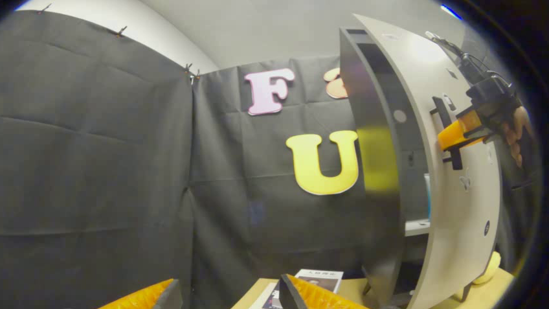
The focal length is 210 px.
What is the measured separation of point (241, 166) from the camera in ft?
3.520

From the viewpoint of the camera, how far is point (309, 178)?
38.65 inches

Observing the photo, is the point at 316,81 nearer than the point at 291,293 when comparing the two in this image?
No

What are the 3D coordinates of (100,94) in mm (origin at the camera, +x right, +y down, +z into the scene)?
(-716, -339, 623)

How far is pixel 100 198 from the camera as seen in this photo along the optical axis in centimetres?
52.9

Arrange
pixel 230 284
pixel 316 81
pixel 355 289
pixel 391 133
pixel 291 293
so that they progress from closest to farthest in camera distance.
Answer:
pixel 291 293, pixel 391 133, pixel 355 289, pixel 230 284, pixel 316 81

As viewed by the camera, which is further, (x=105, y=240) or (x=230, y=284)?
(x=230, y=284)

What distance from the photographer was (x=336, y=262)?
83.4cm

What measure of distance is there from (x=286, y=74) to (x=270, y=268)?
1.261 meters

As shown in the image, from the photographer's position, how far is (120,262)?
1.657 ft

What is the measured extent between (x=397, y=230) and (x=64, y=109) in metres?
1.115

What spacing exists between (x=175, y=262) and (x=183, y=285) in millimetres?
150

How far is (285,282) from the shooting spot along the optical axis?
123 mm

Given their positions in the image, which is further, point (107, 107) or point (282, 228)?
point (282, 228)

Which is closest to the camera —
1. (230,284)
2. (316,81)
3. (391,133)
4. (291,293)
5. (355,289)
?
(291,293)

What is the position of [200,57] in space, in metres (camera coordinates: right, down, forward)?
(-0.913, -1.559, 2.436)

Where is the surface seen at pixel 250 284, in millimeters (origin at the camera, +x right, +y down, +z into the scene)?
(-92, 760, 877)

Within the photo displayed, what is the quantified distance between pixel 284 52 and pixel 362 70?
8.962 feet

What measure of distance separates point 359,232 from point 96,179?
3.755 ft

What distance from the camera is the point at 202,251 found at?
36.41 inches

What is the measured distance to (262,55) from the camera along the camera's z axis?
113.33 inches

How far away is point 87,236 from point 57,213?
0.145 m

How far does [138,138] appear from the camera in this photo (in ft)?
2.622
